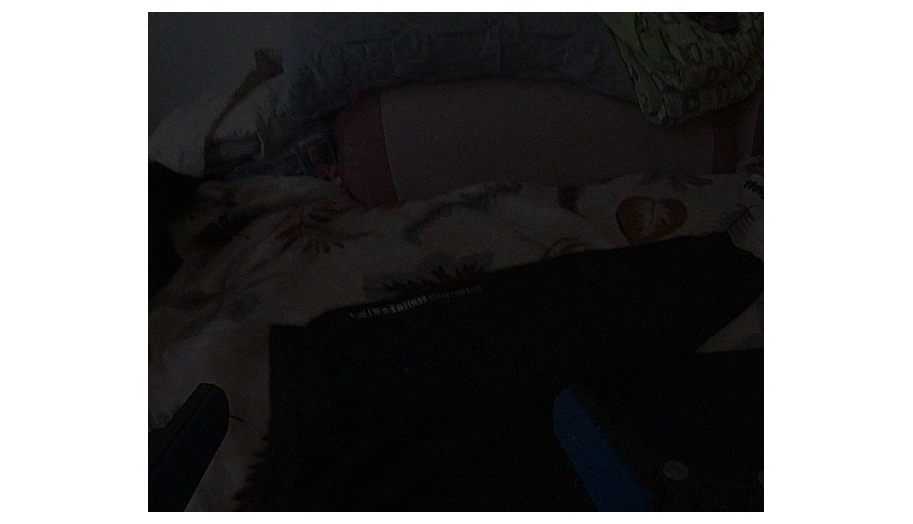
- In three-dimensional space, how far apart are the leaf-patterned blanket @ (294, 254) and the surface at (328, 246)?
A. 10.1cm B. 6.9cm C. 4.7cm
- C
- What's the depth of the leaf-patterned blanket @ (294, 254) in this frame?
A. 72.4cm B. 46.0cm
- B
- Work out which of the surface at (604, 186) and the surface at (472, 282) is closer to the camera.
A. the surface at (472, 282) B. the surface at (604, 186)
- A
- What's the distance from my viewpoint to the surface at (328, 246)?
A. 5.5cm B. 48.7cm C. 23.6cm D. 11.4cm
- B
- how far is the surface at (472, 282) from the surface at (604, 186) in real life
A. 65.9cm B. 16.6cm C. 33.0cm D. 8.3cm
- C
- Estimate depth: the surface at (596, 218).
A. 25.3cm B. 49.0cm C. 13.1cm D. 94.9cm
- B
